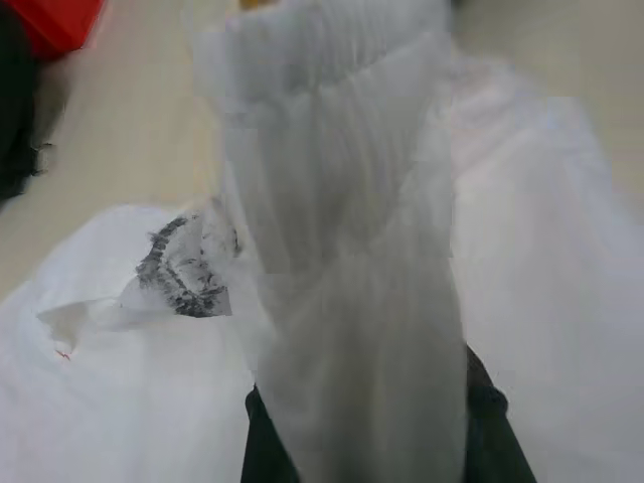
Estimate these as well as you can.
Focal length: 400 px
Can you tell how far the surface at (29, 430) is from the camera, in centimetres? Estimated at 22.9cm.
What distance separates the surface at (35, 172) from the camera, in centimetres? 36.5cm from the camera.
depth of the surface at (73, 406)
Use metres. About 0.226m.
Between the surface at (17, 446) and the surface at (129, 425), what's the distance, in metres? roughly 0.078m
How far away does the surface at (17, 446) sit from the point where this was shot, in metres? The camera is 0.228m from the surface at (17, 446).
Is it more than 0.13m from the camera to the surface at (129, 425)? Yes.
